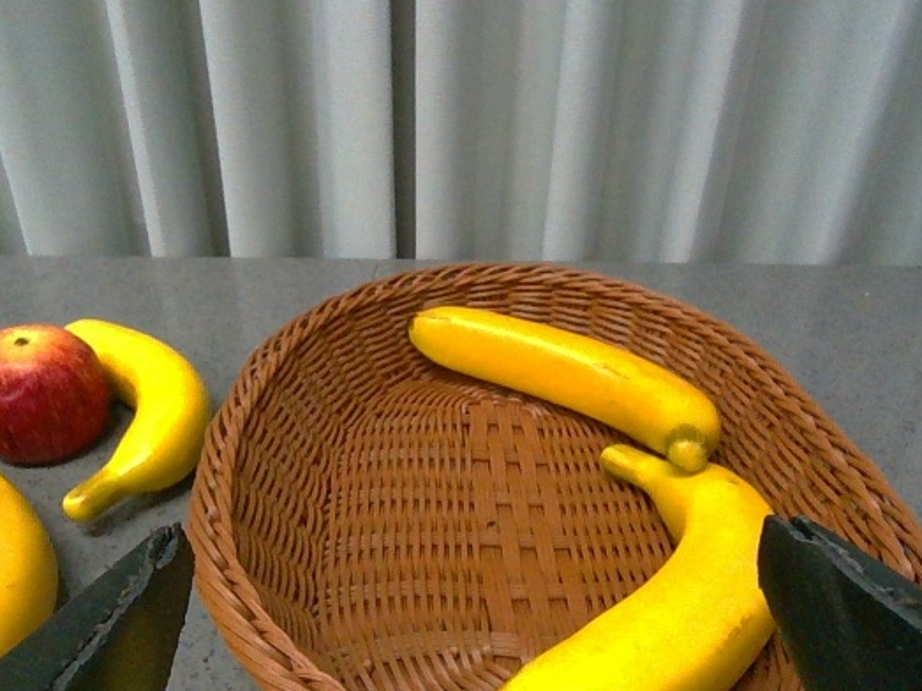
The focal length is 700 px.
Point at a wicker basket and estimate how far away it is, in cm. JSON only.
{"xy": [406, 522], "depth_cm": 32.1}
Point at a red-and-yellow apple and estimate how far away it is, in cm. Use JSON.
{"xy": [34, 381], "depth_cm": 35.0}
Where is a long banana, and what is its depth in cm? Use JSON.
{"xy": [563, 367], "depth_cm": 37.2}
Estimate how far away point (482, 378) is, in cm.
40.4
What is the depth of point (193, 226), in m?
0.648
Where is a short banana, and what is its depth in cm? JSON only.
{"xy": [2, 579], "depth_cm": 25.8}
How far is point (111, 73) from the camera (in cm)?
59.1
